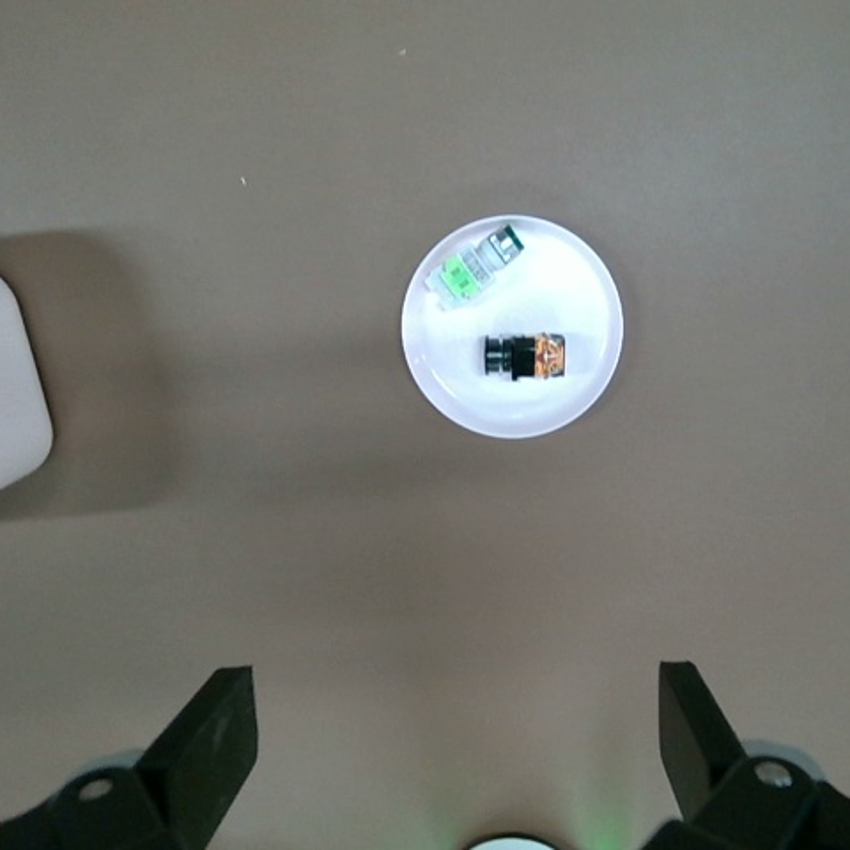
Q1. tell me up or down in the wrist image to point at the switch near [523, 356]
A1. Up

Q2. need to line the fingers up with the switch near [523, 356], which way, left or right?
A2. Right

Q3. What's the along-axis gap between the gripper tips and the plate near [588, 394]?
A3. Approximately 43 centimetres

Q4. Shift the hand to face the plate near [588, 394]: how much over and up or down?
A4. Right: 9 centimetres, up: 4 centimetres

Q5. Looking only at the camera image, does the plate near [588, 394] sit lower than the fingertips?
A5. No

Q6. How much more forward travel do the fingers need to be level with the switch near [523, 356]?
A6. Approximately 42 centimetres

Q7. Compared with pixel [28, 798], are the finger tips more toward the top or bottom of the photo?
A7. Top

